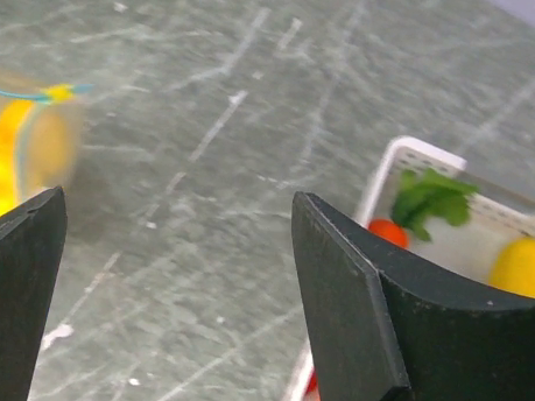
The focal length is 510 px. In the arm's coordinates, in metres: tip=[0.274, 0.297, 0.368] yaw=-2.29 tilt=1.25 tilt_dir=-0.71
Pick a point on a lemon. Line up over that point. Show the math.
Lemon: at (528, 276)
Where the gripper would land: (203, 297)
Offset right in the picture ≈ 0.284 m
Offset up in the picture ≈ 0.013 m
Picture right, in the arm's axes = (cos(yaw), sin(yaw)) = (cos(-2.29), sin(-2.29)) = (-0.659, -0.752)
Picture up, in the arm's axes = (-sin(yaw), cos(yaw)) = (0.752, -0.659)
Move = offset right · picture right + offset up · picture up = 0.284 · (-0.659, -0.752) + 0.013 · (0.752, -0.659) = (-0.177, -0.222) m
Target = tip + move = (0.274, 0.297) + (-0.177, -0.222) = (0.097, 0.075) m
Length of the move = √((-0.177)² + (-0.222)²) = 0.284 m
Lined up before the move (within 0.02 m)? 0.284 ≥ 0.02, so no
